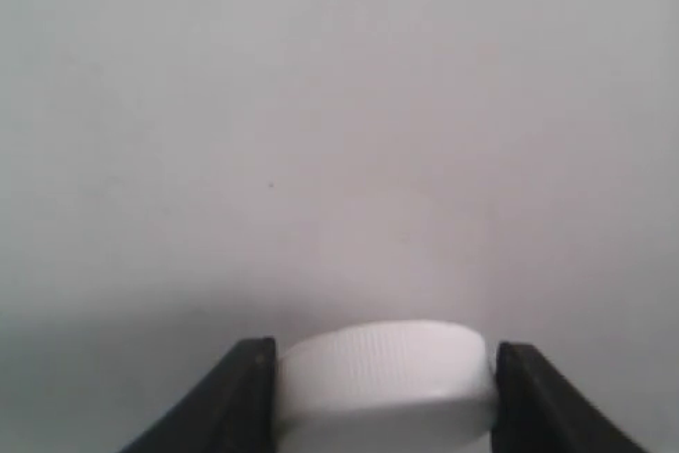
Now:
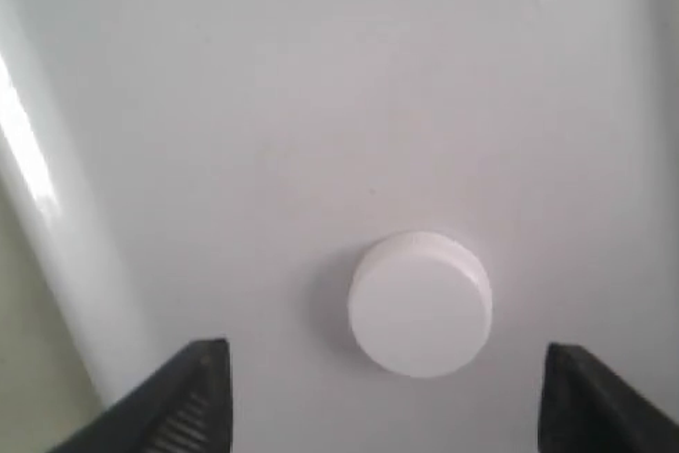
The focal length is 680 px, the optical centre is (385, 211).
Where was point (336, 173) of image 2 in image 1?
[222, 153]
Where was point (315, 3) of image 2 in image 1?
out of view
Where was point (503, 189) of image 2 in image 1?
[475, 184]
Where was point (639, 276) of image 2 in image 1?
[662, 308]
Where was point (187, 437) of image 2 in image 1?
on the gripper
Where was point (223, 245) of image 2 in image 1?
[63, 249]
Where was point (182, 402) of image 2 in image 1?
on the gripper
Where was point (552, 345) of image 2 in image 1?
on the gripper
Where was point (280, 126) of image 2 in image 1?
[129, 79]
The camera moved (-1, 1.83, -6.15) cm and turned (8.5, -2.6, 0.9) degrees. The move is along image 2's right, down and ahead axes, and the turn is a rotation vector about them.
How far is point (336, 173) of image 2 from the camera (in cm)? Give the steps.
Same point in image 1: (222, 153)
Lens distortion: small
Corrected for the turn = (222, 153) rotated by (-8.5, 2.6, -0.9) degrees = (254, 256)
Parallax in y = 256 - 173 = 83 px
Pixels from centre = 256 - 211 = 45 px
Depth = (focal length * move down - pixels from centre * move ahead) / parallax = (680 * 1.83 - 45 * (-6.15)) / 83 = (1244.4 - (-276.75)) / 83 = 1521.15 / 83 = 18.3 cm
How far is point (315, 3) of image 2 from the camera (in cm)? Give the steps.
Same point in image 1: out of view, so can't triangulate
Depth by eye ≈ 16.7 cm
